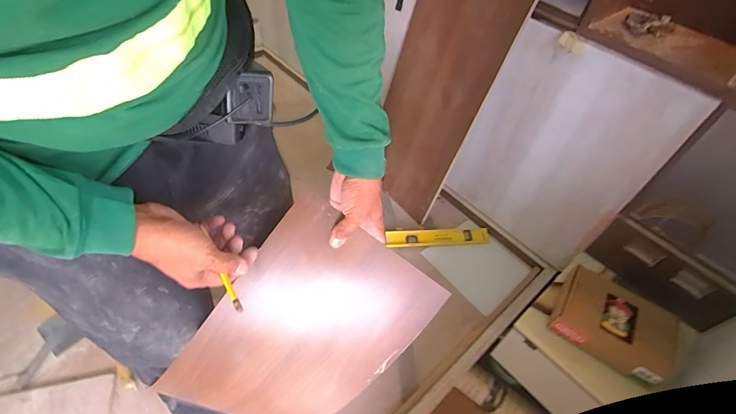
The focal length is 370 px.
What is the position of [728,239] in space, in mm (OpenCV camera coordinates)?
(846, 76, 881)

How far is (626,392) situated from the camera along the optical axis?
2.830ft

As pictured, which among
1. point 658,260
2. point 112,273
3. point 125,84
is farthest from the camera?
point 658,260

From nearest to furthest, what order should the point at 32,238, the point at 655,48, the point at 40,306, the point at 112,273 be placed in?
1. the point at 32,238
2. the point at 112,273
3. the point at 655,48
4. the point at 40,306

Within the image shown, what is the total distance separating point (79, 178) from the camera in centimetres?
35.6

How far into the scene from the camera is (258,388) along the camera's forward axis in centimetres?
59.2

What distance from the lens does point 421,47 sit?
1.188 metres

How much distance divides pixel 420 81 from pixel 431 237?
532 millimetres

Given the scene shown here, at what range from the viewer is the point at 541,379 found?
1059mm

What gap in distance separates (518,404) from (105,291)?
1248mm

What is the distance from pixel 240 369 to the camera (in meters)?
0.572

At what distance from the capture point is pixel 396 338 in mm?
563

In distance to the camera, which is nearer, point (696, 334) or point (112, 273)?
point (112, 273)

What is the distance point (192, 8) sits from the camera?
0.891 feet

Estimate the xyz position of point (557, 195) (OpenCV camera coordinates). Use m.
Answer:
(0.572, -0.034, 1.130)

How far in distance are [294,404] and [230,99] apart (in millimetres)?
499

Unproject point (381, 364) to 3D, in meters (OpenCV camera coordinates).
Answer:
(0.020, 0.243, 0.578)

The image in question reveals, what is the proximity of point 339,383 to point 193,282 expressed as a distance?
290 millimetres

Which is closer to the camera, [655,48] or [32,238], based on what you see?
[32,238]

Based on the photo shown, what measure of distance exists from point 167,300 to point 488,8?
3.243 ft

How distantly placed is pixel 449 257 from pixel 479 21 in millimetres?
736

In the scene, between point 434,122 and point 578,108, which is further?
point 434,122

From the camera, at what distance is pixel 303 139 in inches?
66.68
